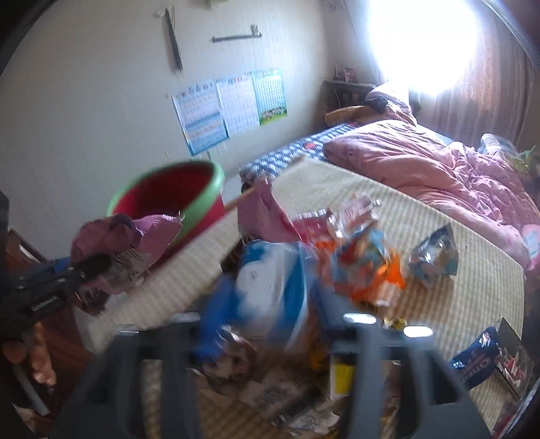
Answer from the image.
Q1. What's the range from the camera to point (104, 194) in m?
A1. around 1.169 m

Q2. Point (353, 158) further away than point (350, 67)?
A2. no

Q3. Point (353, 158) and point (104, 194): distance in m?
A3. around 1.633 m

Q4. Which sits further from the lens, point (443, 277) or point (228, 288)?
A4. point (443, 277)

